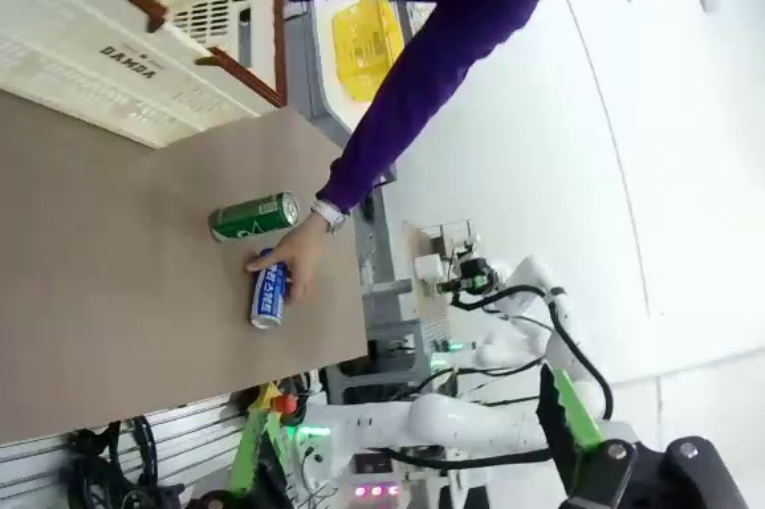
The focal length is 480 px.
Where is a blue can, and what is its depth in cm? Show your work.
Location: (269, 286)
Endpoints: (265, 327), (273, 265)
Size in the image = sqrt((273 - 265)^2 + (327 - 265)^2) = 63 px
Physical size ≈ 10.6 cm
Distance from the camera = focal length * physical size / size in the image = 480 * 10.6 / 63 = 80.8 cm
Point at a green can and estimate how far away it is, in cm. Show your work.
Location: (269, 214)
Endpoints: (250, 202), (257, 233)
Size in the image = sqrt((257 - 250)^2 + (233 - 202)^2) = 32 px
Physical size ≈ 4.7 cm
Distance from the camera = focal length * physical size / size in the image = 480 * 4.7 / 32 = 70.5 cm
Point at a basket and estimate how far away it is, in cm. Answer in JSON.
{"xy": [366, 32], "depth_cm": 144.2}
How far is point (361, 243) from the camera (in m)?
4.307
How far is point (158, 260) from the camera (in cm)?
58.0
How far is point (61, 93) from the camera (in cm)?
40.1
